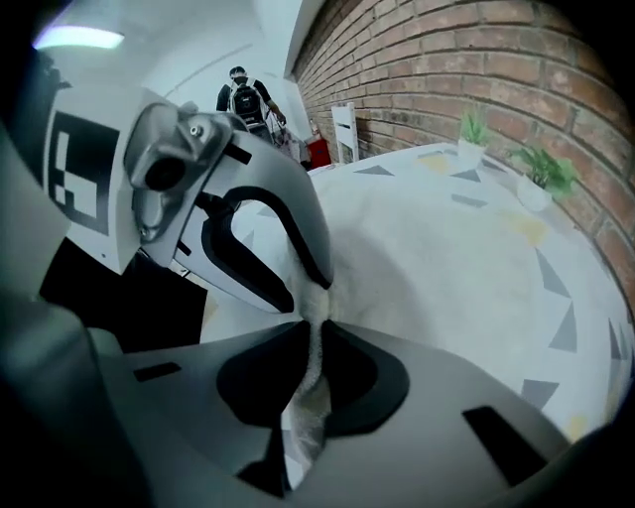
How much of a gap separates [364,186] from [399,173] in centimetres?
7.3

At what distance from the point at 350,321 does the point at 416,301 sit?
56 millimetres

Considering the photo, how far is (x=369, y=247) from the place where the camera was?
15.1 cm

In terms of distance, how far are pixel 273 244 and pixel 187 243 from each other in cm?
12.2

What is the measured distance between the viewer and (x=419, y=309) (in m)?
0.101

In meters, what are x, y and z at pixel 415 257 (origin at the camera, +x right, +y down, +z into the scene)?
(0.092, 0.006, 0.129)

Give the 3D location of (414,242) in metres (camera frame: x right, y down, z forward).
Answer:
(0.098, -0.009, 0.138)

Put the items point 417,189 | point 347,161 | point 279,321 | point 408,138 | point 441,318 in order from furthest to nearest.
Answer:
point 347,161 > point 408,138 > point 417,189 > point 279,321 > point 441,318

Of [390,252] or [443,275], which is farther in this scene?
[390,252]

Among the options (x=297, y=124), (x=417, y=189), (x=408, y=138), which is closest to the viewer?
(x=417, y=189)

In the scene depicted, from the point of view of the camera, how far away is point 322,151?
151.9 cm

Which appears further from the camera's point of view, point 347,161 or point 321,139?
point 321,139

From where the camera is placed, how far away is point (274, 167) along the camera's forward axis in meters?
0.069

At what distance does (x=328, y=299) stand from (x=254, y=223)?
7.46 inches

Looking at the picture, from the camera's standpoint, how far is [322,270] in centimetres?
10.2

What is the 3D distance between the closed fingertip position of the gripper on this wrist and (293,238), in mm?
63

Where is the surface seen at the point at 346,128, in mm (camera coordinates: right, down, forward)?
(158, -689, 693)

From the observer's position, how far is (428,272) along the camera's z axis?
0.381 feet

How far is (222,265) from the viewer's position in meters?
0.088

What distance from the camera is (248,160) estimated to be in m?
0.067

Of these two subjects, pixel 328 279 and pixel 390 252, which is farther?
pixel 390 252

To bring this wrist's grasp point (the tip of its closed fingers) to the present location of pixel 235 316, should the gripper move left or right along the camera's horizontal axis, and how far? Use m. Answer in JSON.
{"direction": "left", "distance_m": 0.083}

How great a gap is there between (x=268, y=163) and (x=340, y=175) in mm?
237

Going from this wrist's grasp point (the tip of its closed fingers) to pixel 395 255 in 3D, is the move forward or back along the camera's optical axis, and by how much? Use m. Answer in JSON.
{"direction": "forward", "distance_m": 0.030}

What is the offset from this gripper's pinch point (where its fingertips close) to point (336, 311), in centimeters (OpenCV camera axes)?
(2.3, 0.1, 2.3)

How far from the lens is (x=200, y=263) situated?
3.31 inches

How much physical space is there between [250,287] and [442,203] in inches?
9.22
